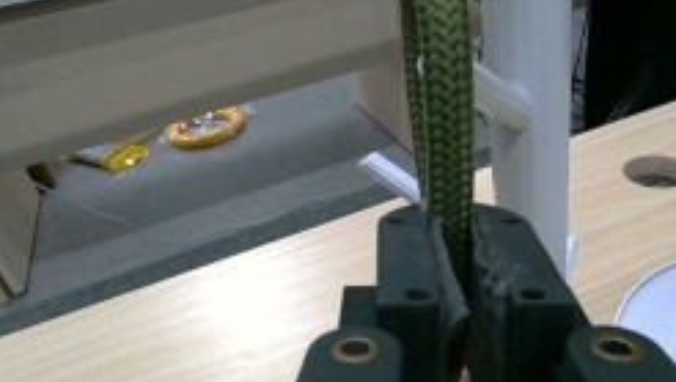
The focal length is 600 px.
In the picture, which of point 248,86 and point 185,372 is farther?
point 248,86

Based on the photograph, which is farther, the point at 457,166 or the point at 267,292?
the point at 267,292

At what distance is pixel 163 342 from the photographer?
379 millimetres

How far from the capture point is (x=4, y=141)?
146.9cm

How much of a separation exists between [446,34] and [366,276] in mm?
317

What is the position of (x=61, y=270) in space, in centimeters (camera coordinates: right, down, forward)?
(-75.0, 22.0, 171.0)

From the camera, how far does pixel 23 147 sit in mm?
1493

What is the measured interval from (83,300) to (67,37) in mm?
646

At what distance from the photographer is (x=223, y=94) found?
5.351 feet

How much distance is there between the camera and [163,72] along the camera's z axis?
1542 mm

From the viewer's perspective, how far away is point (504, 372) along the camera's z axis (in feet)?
0.255

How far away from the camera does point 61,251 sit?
1803 millimetres

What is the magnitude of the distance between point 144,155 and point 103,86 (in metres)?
0.788

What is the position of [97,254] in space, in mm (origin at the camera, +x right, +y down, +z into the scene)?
(-670, 180, 1750)

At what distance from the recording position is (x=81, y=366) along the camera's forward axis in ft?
1.226

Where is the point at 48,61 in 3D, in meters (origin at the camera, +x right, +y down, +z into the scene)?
(-0.646, -0.289, 1.422)

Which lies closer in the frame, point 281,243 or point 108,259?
point 281,243

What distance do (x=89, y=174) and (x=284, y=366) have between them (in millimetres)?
2066

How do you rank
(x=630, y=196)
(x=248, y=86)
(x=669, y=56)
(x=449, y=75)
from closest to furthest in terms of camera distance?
1. (x=449, y=75)
2. (x=630, y=196)
3. (x=669, y=56)
4. (x=248, y=86)

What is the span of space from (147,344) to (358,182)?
4.865 ft

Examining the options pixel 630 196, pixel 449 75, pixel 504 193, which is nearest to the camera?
pixel 449 75

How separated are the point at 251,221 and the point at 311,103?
2.756 ft

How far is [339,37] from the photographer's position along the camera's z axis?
5.473 ft
